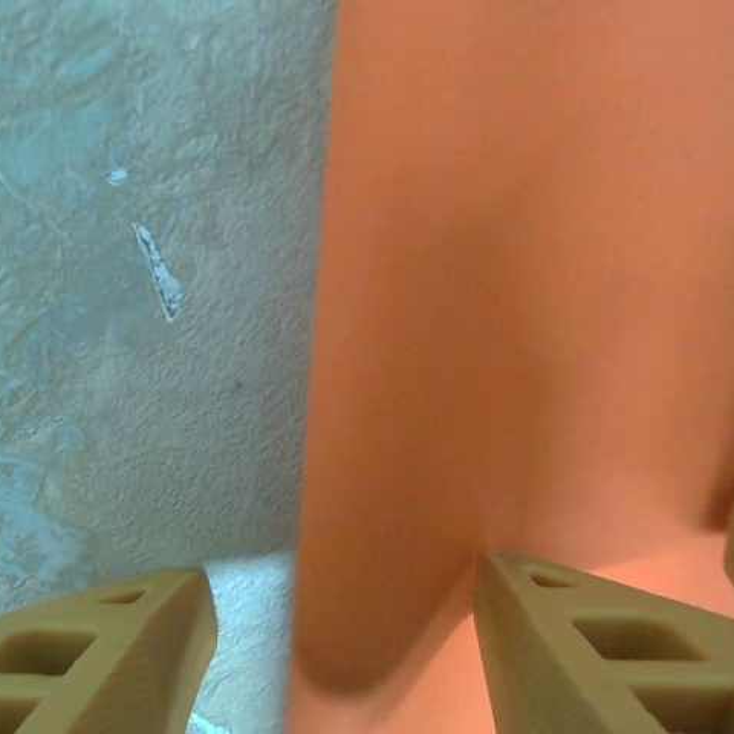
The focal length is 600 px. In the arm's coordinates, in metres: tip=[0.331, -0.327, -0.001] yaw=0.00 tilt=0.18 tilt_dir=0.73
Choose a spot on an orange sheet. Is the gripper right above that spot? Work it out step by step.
Orange sheet: at (568, 335)
Going straight down, the gripper lands at: (330, 580)
Error right in the image ≈ 0.032 m
Error up in the image ≈ 0.040 m
Image right, in the arm's axes = (cos(yaw), sin(yaw)) = (cos(0.00), sin(0.00)) = (1.000, 0.000)
Image up, in the arm's axes = (-sin(yaw), cos(yaw)) = (0.000, 1.000)
Move = error right * image right + error up * image up = 0.032 * (1.000, 0.000) + 0.040 * (0.000, 1.000) = (0.032, 0.040) m
New position = tip + move = (0.331, -0.327) + (0.032, 0.040) = (0.363, -0.287) m
Distance to move = sqrt(0.032^2 + 0.040^2) = 0.051 m
Lined up (within 0.02 m)? 0.051 >= 0.02, so no
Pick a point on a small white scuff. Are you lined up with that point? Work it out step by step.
Small white scuff: at (167, 286)
Going straight down, the gripper lands at: (330, 580)
Error right in the image ≈ -0.021 m
Error up in the image ≈ 0.048 m
Image right, in the arm's axes = (cos(yaw), sin(yaw)) = (cos(0.00), sin(0.00)) = (1.000, 0.000)
Image up, in the arm's axes = (-sin(yaw), cos(yaw)) = (0.000, 1.000)
Move = error right * image right + error up * image up = -0.021 * (1.000, 0.000) + 0.048 * (0.000, 1.000) = (-0.021, 0.048) m
New position = tip + move = (0.331, -0.327) + (-0.021, 0.048) = (0.310, -0.279) m
Distance to move = sqrt((-0.021)^2 + 0.048^2) = 0.052 m
Lined up (within 0.02 m)? 0.052 >= 0.02, so no
